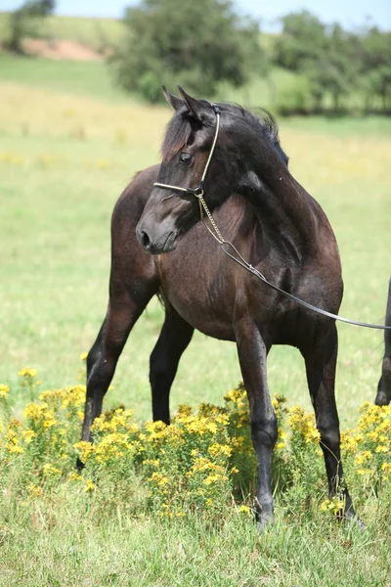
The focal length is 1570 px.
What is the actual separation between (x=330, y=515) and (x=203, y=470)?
31.8 inches

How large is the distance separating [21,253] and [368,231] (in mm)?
10226

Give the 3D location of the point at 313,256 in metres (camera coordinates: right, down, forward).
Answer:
(0.71, -0.22, 9.40)

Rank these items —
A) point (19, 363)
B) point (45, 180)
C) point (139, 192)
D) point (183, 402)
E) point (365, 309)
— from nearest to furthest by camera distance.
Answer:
point (139, 192), point (183, 402), point (19, 363), point (365, 309), point (45, 180)

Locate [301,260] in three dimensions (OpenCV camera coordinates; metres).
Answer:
(0.63, -0.20, 9.37)

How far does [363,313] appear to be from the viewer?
2250 cm

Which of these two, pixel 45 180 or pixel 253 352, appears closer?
pixel 253 352

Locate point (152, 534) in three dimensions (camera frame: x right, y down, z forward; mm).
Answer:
(-249, 1380, 8992)

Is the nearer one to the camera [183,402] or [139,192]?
[139,192]

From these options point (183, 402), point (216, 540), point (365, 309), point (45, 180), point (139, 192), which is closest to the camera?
point (216, 540)

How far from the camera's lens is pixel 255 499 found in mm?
9078

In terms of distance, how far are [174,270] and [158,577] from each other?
11.6 feet

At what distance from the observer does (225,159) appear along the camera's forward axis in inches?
350

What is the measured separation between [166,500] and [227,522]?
2.24 feet

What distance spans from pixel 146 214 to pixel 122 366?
9378 mm

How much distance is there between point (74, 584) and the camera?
7.98m

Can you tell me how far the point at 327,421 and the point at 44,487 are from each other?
6.40ft

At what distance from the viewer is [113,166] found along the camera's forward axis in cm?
5378

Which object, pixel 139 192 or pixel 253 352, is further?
pixel 139 192

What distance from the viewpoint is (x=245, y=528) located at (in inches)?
350

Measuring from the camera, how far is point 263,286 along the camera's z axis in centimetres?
923

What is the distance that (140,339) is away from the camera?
20953mm

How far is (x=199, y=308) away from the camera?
422 inches
